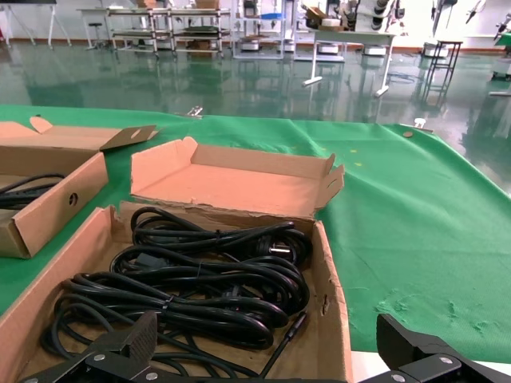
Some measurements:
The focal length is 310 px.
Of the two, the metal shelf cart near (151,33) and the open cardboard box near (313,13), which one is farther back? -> The metal shelf cart
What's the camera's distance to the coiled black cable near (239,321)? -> 24.8 centimetres
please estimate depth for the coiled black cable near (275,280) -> 27.3 centimetres
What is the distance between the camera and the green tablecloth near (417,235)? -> 37.1 centimetres
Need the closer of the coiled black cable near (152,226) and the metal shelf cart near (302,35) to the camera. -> The coiled black cable
